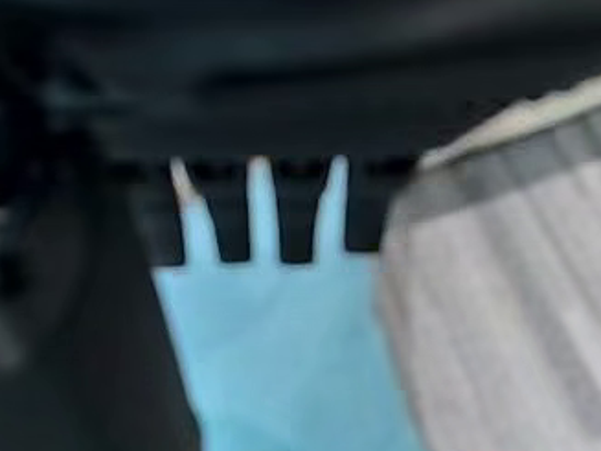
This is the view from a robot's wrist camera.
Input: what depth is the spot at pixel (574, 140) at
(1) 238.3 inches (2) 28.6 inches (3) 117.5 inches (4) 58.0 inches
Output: 2
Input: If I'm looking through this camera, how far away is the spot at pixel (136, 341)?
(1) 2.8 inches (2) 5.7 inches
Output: 1
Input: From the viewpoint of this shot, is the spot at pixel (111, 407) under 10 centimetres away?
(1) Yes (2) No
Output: 1
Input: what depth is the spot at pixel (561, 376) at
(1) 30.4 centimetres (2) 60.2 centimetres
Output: 2
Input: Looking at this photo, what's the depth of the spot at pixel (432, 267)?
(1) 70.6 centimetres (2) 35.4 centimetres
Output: 1
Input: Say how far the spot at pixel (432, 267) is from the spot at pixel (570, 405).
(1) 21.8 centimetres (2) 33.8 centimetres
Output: 1
